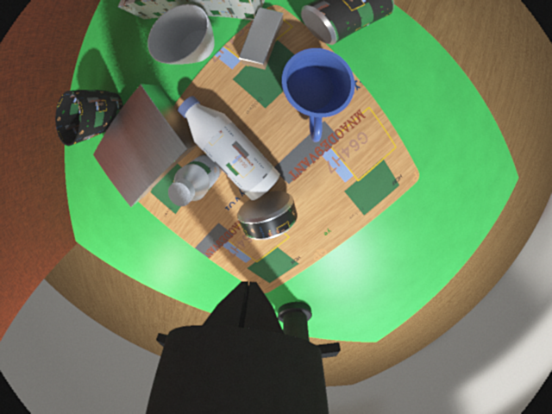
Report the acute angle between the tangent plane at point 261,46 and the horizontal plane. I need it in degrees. 0
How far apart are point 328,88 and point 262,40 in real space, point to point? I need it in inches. 4
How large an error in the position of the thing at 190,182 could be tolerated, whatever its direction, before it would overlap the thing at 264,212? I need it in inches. 2
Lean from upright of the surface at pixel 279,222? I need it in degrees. 62
